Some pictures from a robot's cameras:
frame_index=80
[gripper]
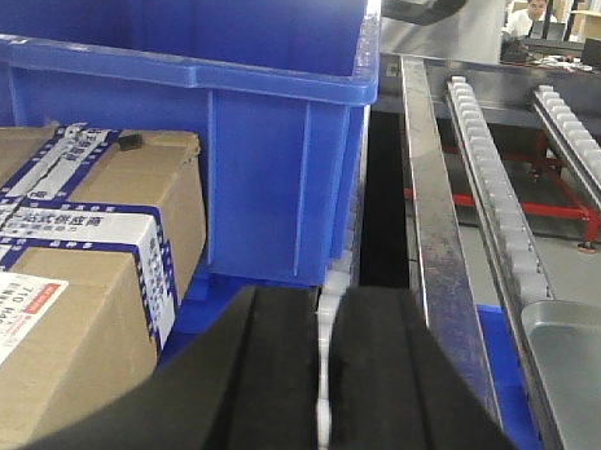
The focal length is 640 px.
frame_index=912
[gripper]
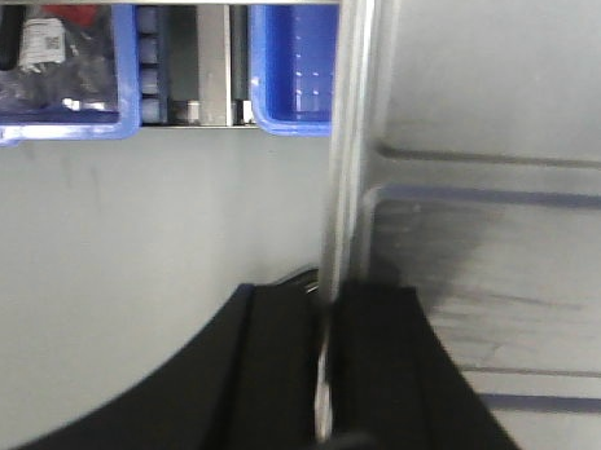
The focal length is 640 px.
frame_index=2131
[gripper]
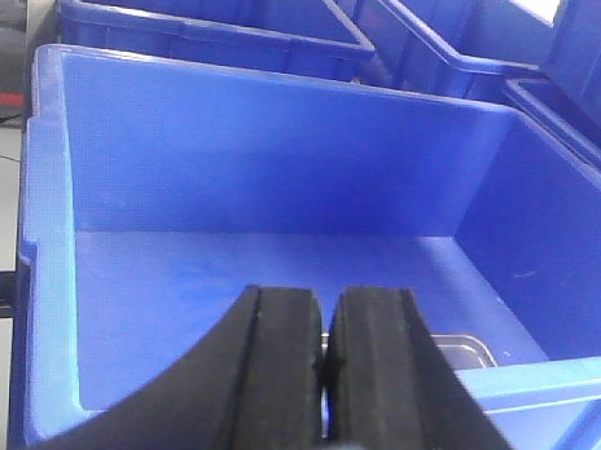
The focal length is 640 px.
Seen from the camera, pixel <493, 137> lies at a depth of 66 cm.
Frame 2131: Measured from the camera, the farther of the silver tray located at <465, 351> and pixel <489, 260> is pixel <489, 260>.
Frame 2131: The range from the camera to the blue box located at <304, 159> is 60 cm.
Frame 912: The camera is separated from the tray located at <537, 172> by 12 cm.
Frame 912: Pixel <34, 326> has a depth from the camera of 95 cm.
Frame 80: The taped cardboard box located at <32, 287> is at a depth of 26 cm.
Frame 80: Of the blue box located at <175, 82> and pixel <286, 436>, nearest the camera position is pixel <286, 436>.
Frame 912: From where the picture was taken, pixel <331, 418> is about 9 cm away.
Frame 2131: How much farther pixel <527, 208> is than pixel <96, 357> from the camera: 16 cm.
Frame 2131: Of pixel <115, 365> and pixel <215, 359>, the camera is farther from pixel <115, 365>.
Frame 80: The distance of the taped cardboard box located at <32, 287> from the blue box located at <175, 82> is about 16 cm.
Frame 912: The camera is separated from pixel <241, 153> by 93 cm.
